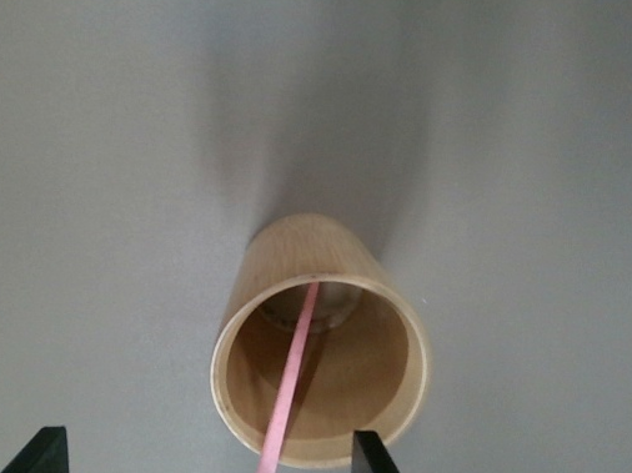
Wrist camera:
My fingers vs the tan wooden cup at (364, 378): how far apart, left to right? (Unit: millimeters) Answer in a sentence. To be in line with the tan wooden cup at (364, 378), the fingertips should slide 65 millimeters right.
